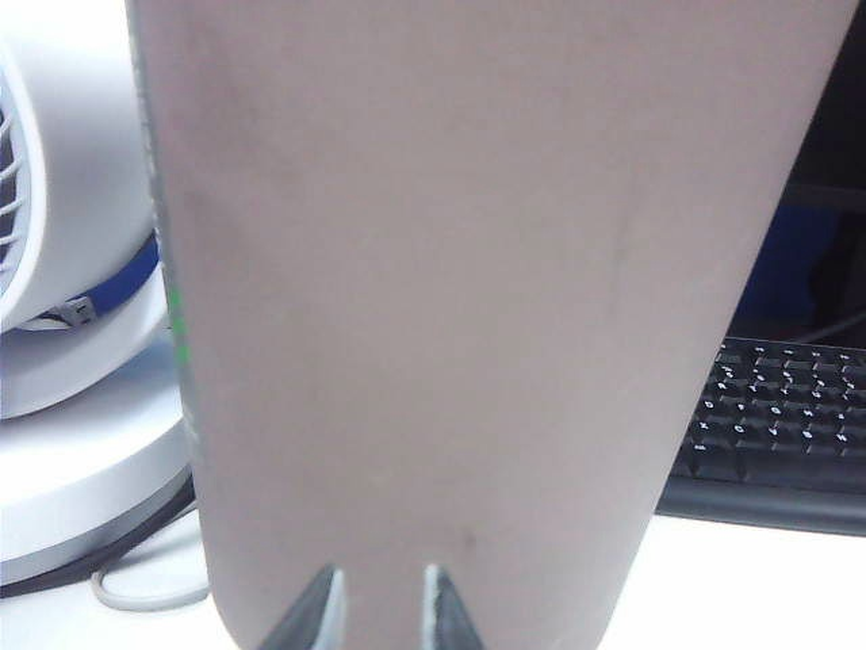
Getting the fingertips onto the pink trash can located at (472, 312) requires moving one centimetre right, two centimetres up and four centimetres forward.
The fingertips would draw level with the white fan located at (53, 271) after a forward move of sixteen centimetres.
